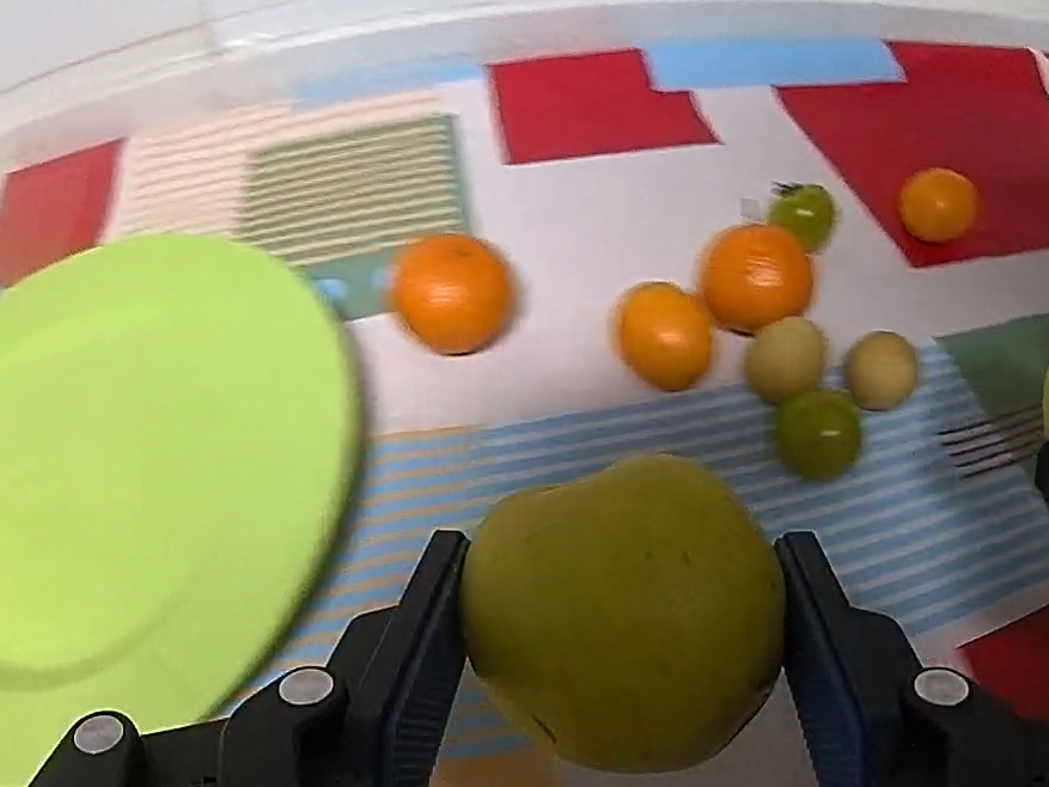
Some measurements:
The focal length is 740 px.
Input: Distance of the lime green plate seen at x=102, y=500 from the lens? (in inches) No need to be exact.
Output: 8 in.
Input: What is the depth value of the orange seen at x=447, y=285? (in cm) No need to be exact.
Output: It's roughly 23 cm from the lens.
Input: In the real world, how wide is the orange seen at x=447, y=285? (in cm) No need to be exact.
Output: Approximately 4 cm.
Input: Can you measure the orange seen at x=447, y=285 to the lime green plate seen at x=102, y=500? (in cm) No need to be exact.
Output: About 14 cm, straight-line.
